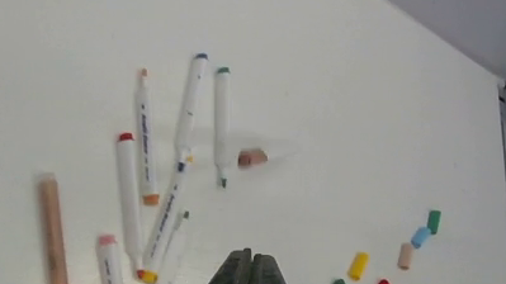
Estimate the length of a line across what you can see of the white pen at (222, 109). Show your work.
True span ~ 11.1 cm
Endpoints: (222, 67), (222, 187)
Span in pixels = 187 - 67 = 120 px
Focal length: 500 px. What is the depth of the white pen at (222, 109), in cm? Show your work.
Distance = focal length * true span / span in pixels = 500 * 11.1 / 120 = 46.2 cm
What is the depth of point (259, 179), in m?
0.46
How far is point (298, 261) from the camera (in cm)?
47.6
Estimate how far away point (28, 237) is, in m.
0.33
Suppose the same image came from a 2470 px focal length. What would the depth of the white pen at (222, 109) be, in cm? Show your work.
Distance = focal length * true span / span in pixels = 2470 * 11.1 / 120 = 228.5 cm
